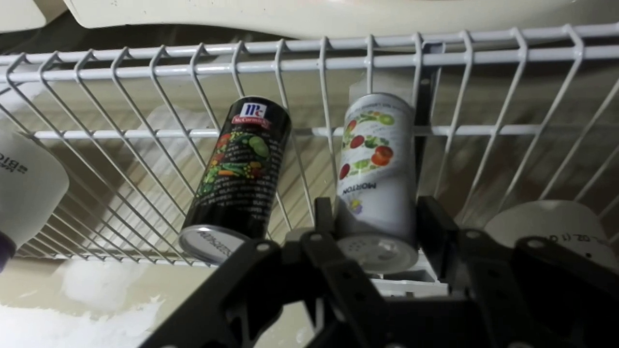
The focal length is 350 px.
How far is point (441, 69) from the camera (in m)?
0.195
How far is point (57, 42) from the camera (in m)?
0.495
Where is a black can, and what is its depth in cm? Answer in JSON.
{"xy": [228, 214], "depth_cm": 16.5}
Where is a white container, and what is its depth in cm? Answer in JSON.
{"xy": [375, 216], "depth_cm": 15.3}
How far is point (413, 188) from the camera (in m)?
0.169
